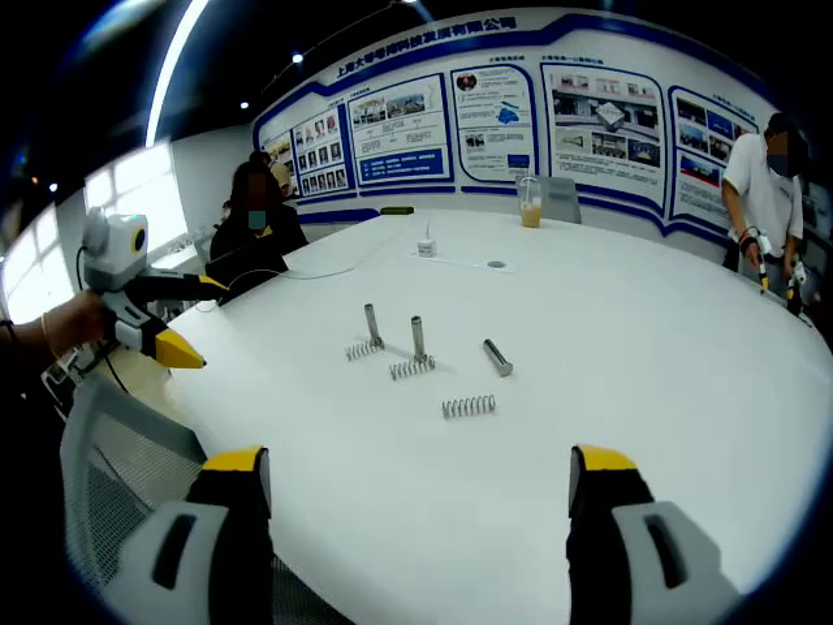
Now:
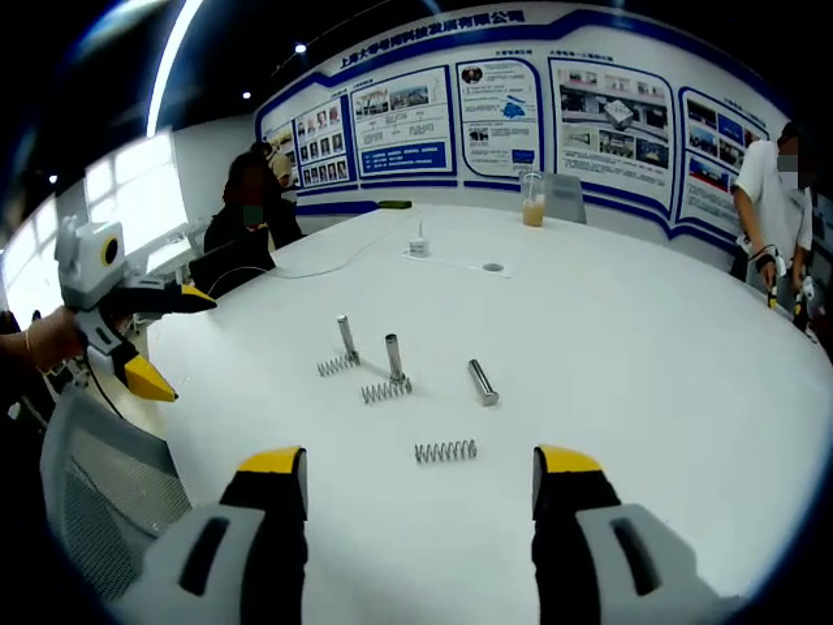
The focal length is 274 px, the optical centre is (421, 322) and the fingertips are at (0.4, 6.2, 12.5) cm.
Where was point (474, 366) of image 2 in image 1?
[488, 344]
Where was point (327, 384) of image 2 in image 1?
[354, 367]
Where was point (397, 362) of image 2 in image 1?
[421, 343]
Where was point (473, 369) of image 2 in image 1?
[487, 346]
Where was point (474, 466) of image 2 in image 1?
[496, 425]
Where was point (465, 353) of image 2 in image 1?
[479, 335]
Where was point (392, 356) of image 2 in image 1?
[416, 336]
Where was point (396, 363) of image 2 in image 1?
[420, 344]
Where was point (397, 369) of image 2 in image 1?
[421, 349]
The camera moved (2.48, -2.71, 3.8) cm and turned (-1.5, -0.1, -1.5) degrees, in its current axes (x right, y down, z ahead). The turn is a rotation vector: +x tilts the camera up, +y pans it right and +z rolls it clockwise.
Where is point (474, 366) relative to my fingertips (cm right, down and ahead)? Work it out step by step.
Same point in image 1: (488, 344)
Lens distortion: small
Without the rotation = (488, 344) rotated by (1.5, 0.1, 1.5) degrees = (488, 339)
Disparity in y = 339 - 366 = -27 px
Pixels from centre = 339 - 322 = 17 px
Depth = (focal length · move down - pixels from centre · move ahead) / disparity = (274 · (-2.71) - 17 · 3.8) / (-27) = (-742.54 - 64.6) / (-27) = -807.14 / (-27) = 29.9 cm
Right of the camera ≈ 5.9 cm
Down from the camera ≈ 5.0 cm
From the fingertips = (right, down, depth) - fingertips = (5.9, 5.0, 29.9) - (0.4, 6.2, 12.5) = (5.5, -1.2, 17.4) cm
Between the fingers? no
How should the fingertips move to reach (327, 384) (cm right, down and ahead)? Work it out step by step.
Same point in image 1: (354, 367)
Lens distortion: too large to triangulate
Estimated depth ≈ 29.5 cm
Right of the camera ≈ -10.7 cm
Down from the camera ≈ 7.2 cm
From the fingertips = (right, down, depth) - fingertips = (-10.7, 7.2, 29.5) - (0.4, 6.2, 12.5) = (-11.1, 1.0, 17.0) cm
Between the fingers? no
